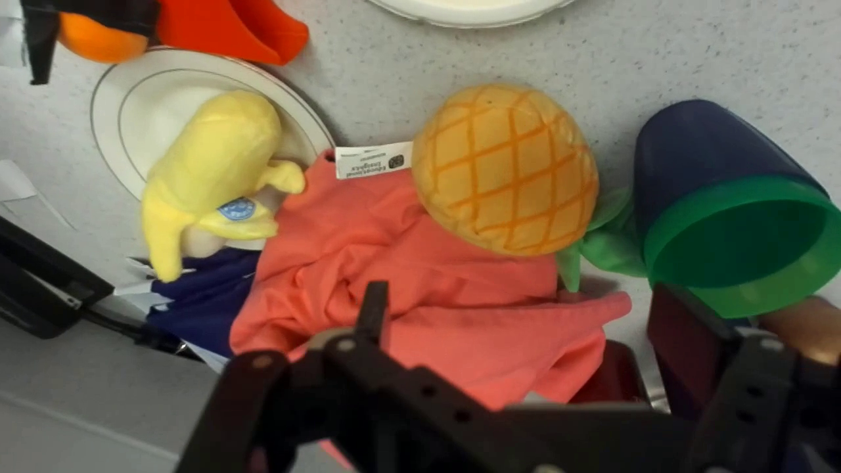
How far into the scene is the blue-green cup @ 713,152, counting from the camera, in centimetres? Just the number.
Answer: 21.7
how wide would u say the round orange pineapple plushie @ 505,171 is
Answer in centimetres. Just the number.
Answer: 9.4
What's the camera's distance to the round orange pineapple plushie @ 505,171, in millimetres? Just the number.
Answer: 224
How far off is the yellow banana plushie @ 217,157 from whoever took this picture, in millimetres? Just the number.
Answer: 249
